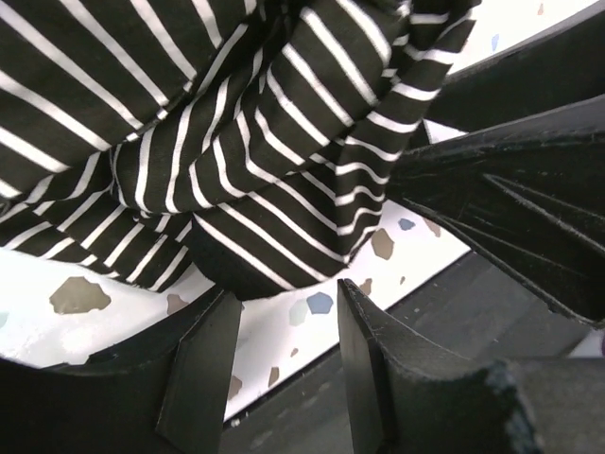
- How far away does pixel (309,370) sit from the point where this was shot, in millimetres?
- I'd say 188 mm.
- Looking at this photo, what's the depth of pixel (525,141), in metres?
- Roughly 0.093 m from the viewpoint.
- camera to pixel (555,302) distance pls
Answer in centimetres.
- 10.6 cm or so.
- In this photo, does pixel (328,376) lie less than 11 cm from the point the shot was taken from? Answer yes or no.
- no
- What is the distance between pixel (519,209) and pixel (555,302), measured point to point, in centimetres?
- That's roughly 2.9 cm.
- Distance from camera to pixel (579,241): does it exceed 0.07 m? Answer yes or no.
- yes
